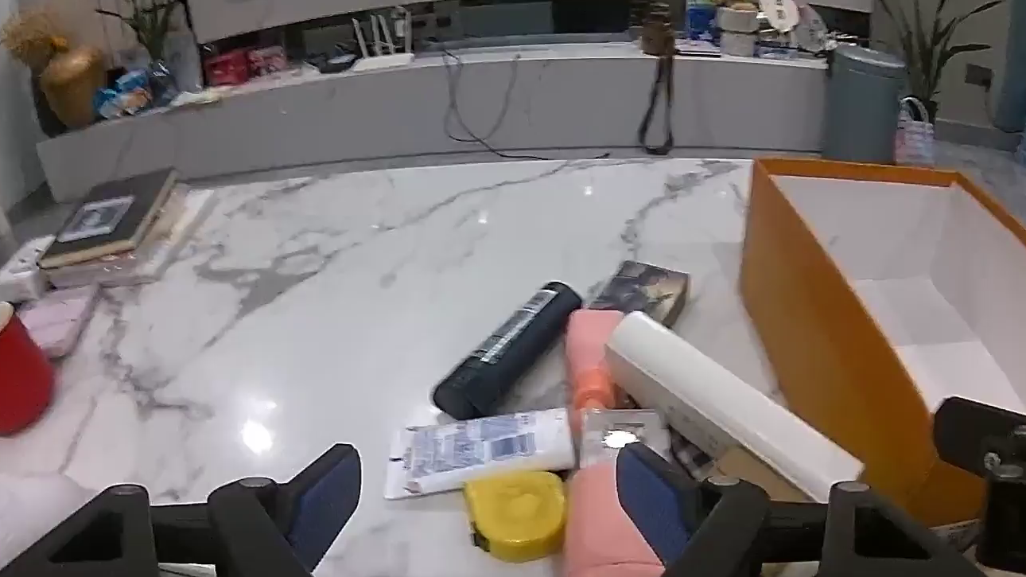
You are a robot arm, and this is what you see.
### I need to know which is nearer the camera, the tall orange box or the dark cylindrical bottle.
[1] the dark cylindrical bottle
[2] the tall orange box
1

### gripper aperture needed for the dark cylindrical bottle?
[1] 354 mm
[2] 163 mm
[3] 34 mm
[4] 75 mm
3

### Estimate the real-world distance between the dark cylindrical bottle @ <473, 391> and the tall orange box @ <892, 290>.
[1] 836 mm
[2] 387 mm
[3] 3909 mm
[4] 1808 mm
2

